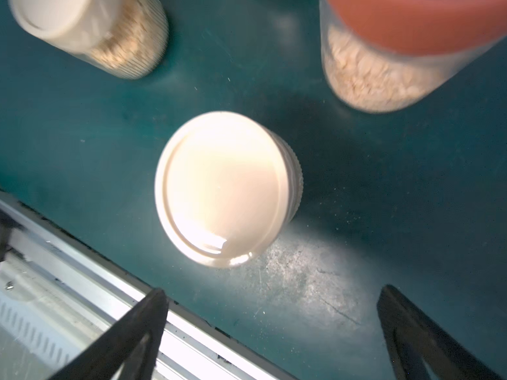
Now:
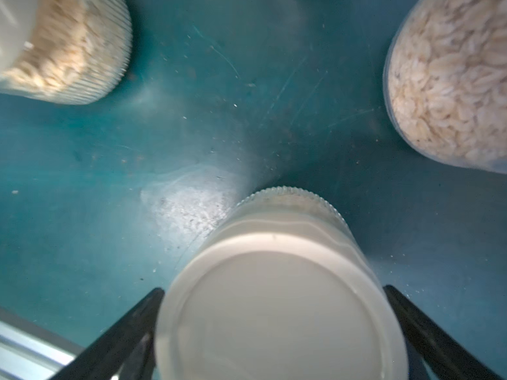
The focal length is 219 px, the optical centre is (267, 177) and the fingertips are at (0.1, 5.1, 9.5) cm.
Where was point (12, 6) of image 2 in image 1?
[107, 7]
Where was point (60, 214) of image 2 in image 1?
[109, 156]
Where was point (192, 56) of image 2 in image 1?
[204, 49]
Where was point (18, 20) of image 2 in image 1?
[108, 16]
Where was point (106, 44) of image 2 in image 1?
[151, 37]
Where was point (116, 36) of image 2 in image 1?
[158, 34]
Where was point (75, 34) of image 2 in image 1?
[134, 29]
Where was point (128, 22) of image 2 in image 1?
[166, 27]
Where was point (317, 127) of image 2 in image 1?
[282, 93]
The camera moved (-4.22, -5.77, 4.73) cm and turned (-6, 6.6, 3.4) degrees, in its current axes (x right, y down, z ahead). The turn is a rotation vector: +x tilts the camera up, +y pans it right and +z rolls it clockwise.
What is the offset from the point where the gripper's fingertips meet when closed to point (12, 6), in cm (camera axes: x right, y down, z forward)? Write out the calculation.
Match in image 1: (107, 7)
Lens distortion: small, but non-square pixels can throw off triangulation
Estimated depth ≈ 8.1 cm
Right of the camera ≈ -9.5 cm
Down from the camera ≈ -5.9 cm
Offset = (right, down, depth) - fingertips = (-9.5, -5.9, 8.1) - (0.1, 5.1, 9.5) = (-9.6, -11.0, -1.4) cm
Between the fingers? no
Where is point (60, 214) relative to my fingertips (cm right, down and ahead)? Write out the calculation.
Match in image 1: (109, 156)
Lens distortion: small
Corrected for the turn = (109, 156) rotated by (6, -6.6, -3.4) degrees = (62, 141)
Shift in y = 141 - 214 = -73 px
Pixels from centre = 141 - 177 = -36 px
Depth = (focal length × move down - pixels from centre × move ahead) / shift = (219 × (-5.77) - (-36) × 4.73) / (-73) = (-1263.63 - (-170.28)) / (-73) = -1093.35 / (-73) = 15.0 cm
Right of the camera = (x - centre x) × depth / focal length = (60 - 267) × 15.0 / 219 = -14.2 cm
Down from the camera = (y - centre y) × depth / focal length = (214 - 177) × 15.0 / 219 = 2.5 cm
Offset = (right, down, depth) - fingertips = (-14.2, 2.5, 15.0) - (0.1, 5.1, 9.5) = (-14.3, -2.6, 5.5) cm
Between the fingers? no
